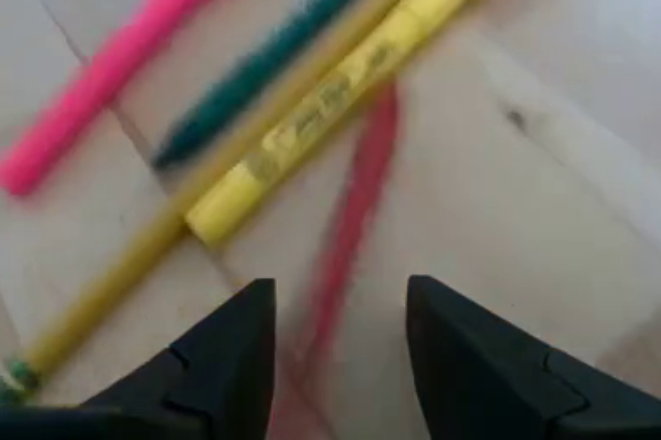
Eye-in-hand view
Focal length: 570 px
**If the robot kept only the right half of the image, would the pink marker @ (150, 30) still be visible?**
no

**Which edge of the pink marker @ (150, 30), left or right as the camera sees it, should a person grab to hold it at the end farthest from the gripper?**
left

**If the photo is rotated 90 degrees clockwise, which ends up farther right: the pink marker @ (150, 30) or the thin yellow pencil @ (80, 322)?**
the pink marker

